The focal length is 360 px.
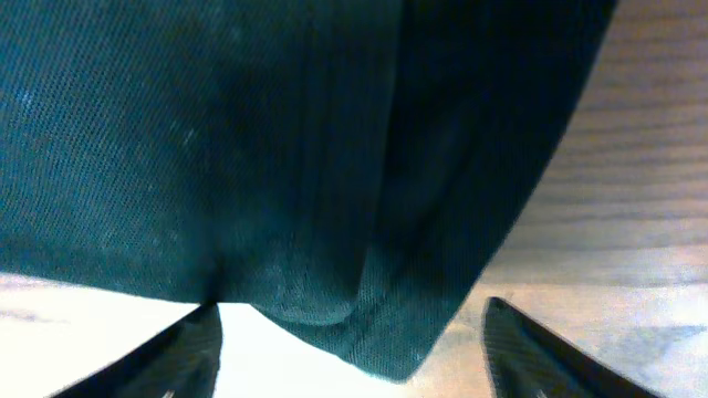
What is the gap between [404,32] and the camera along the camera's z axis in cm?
8.7

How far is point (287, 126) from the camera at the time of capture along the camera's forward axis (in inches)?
3.60

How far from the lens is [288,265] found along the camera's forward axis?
4.06 inches

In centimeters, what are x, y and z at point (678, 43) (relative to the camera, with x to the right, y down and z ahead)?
(8.4, -3.9, 9.1)

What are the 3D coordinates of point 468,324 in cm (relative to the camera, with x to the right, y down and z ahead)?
(4.0, 4.3, 12.0)

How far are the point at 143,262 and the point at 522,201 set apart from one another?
0.360 ft

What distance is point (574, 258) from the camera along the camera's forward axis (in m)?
0.112

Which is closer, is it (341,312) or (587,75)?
(587,75)

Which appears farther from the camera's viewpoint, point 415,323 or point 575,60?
point 415,323

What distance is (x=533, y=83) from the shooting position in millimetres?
92

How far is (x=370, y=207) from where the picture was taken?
10.1 cm

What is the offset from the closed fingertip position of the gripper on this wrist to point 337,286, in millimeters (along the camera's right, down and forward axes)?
(-4, -8, 12)

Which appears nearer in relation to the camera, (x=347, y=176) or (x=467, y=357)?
(x=347, y=176)

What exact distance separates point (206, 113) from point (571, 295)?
12.4 cm

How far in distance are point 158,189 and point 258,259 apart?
0.032 metres

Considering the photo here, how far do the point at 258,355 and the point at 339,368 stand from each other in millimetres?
28

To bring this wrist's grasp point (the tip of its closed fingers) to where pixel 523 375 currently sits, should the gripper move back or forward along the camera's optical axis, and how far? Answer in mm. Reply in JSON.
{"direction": "back", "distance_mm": 23}

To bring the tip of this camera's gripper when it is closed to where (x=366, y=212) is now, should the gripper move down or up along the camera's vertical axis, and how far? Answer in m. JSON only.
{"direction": "up", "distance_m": 0.030}

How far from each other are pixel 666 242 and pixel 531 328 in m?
0.069

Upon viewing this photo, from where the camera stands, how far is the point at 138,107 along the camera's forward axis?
0.086m

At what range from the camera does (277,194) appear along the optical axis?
0.318ft

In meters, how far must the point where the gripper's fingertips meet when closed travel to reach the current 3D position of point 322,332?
0.026

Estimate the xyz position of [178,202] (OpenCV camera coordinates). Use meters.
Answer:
(-0.045, 0.001, 0.094)

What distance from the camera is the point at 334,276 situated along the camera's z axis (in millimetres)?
105
